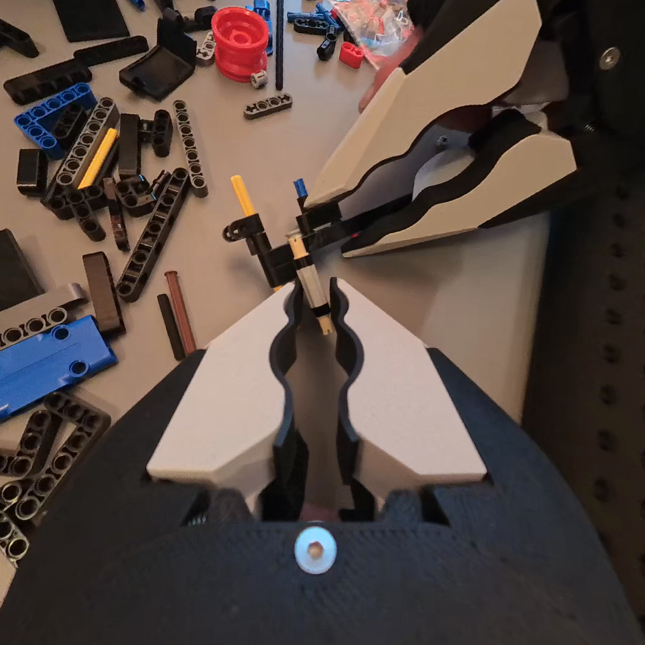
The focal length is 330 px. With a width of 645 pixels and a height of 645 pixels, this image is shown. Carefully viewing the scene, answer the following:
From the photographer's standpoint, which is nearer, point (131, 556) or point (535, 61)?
point (131, 556)

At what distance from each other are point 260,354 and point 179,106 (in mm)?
162

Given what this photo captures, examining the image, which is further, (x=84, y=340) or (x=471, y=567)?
(x=84, y=340)

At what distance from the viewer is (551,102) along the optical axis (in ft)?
0.438

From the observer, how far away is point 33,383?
0.126m

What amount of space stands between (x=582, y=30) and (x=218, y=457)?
0.163 meters

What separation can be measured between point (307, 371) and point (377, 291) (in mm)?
57

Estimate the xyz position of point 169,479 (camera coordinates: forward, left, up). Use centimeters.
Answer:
(6.3, 2.9, -3.0)

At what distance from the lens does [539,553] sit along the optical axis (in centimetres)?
5.3

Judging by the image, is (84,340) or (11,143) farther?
(11,143)

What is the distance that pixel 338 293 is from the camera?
122mm

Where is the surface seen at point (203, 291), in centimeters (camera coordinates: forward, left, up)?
(15.7, 5.7, 1.5)

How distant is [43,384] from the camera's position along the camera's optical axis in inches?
4.99

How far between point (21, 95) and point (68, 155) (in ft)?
0.142

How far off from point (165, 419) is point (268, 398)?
0.075 feet

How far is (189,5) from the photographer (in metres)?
0.205

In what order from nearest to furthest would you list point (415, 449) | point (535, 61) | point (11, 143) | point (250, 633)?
point (250, 633)
point (415, 449)
point (535, 61)
point (11, 143)

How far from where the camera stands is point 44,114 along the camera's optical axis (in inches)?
6.26

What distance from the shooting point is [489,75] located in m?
0.114

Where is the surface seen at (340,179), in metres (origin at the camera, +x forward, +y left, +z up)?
(0.139, -0.007, 0.060)

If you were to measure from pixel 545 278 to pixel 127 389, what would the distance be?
0.745 ft

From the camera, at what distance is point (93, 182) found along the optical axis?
0.157 metres

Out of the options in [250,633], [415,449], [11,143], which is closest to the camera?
[250,633]
